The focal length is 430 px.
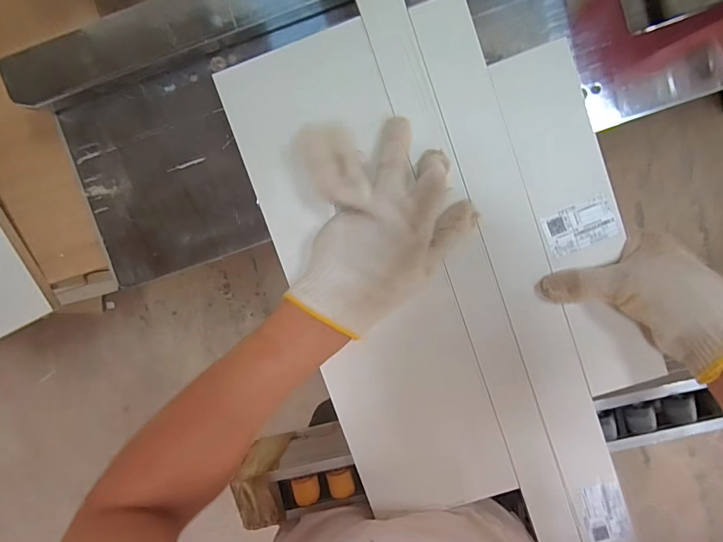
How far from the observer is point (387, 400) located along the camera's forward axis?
40.5 cm

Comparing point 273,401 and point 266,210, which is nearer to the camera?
point 273,401

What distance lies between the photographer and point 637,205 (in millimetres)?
1374

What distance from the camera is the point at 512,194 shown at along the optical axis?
37.6 cm

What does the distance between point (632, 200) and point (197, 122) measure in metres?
1.413

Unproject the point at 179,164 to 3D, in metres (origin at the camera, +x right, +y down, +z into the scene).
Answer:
(-0.172, -0.101, 0.404)

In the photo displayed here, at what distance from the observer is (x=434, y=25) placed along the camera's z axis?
0.363 m

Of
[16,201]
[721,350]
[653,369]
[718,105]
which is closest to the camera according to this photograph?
[721,350]

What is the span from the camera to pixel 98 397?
1.707 metres

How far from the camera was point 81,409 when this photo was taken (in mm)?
1724

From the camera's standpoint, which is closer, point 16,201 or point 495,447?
point 495,447

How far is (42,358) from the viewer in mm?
1567

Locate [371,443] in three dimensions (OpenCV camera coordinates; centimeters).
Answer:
(1.0, 16.5, 40.4)

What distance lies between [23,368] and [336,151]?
178.4 centimetres

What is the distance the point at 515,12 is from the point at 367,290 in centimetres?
27.9

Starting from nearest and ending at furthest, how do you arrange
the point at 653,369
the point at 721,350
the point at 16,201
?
the point at 721,350 < the point at 653,369 < the point at 16,201

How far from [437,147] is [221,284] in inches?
47.58

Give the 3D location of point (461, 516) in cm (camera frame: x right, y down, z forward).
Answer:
(9.2, 22.8, 39.3)

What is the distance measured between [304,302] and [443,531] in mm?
227

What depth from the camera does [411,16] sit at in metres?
0.363

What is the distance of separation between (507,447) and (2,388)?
6.272ft

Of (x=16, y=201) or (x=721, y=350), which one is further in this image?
(x=16, y=201)

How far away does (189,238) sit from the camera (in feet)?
1.347
